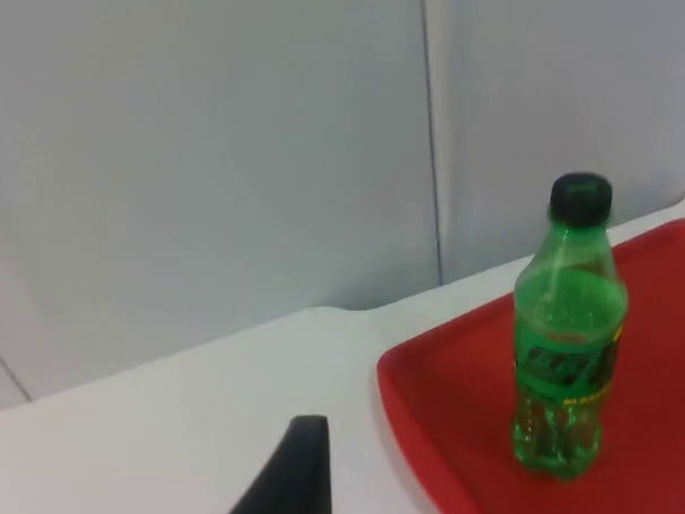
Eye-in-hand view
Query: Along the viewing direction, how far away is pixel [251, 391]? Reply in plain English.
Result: Pixel [251, 391] sits 59.2 centimeters from the camera.
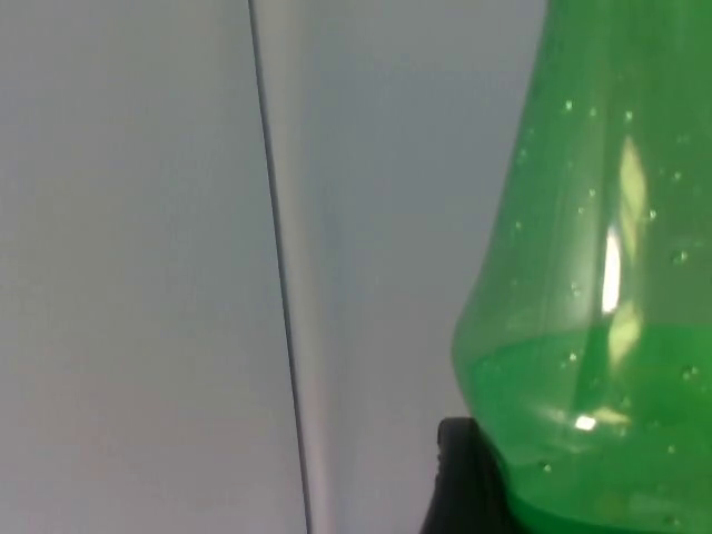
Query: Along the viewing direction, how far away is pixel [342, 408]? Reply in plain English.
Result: Pixel [342, 408] sits 34.4 centimeters from the camera.
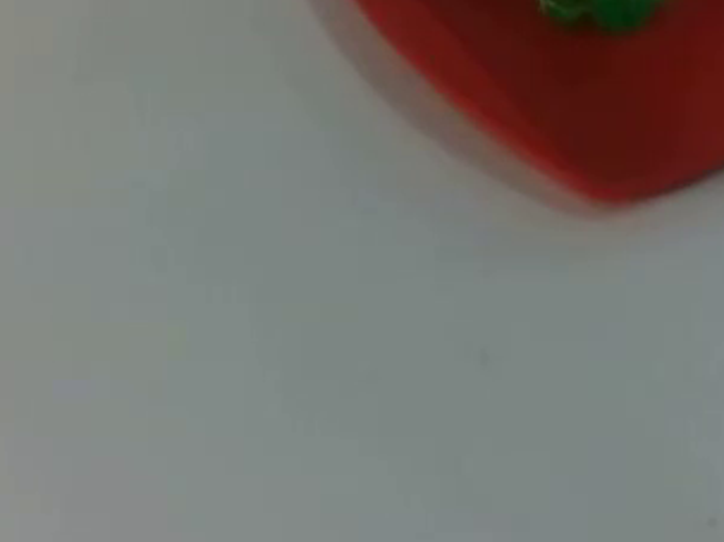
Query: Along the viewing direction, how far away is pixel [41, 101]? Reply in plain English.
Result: Pixel [41, 101] sits 61.6 centimeters from the camera.
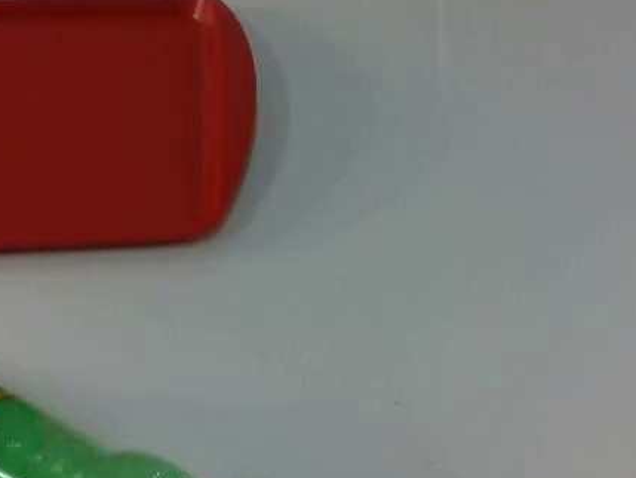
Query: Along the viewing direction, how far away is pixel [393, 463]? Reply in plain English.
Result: Pixel [393, 463] sits 43.5 centimeters from the camera.
